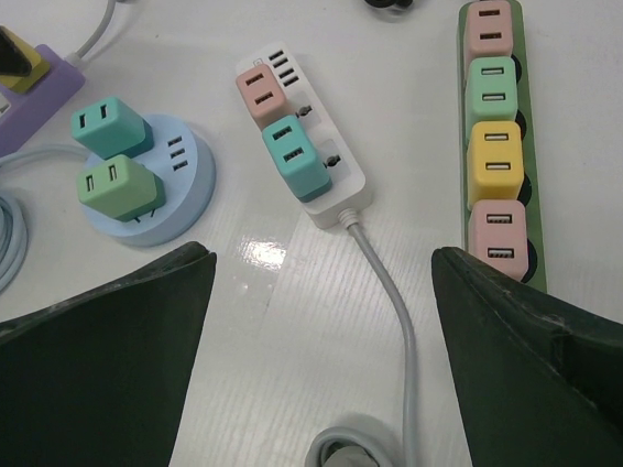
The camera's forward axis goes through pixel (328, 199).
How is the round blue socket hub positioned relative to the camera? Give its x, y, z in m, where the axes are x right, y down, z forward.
(-0.116, -0.031, 0.338)

